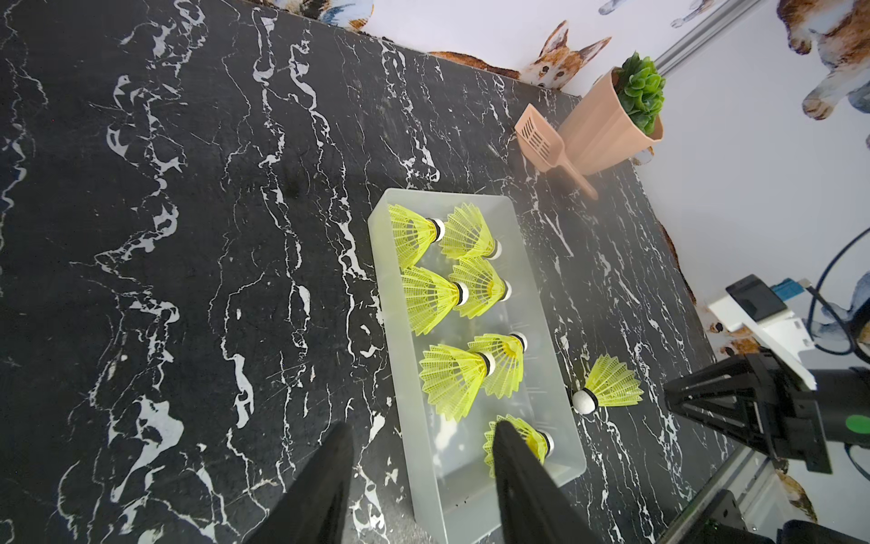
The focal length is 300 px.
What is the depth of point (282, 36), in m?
0.360
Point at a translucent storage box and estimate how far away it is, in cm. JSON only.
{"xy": [454, 497], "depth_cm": 29.0}
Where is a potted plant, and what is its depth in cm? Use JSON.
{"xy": [611, 127], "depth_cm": 47.5}
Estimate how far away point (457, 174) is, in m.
0.427
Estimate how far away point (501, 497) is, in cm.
8.8
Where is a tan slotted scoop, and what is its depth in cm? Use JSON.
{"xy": [542, 144], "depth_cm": 54.6}
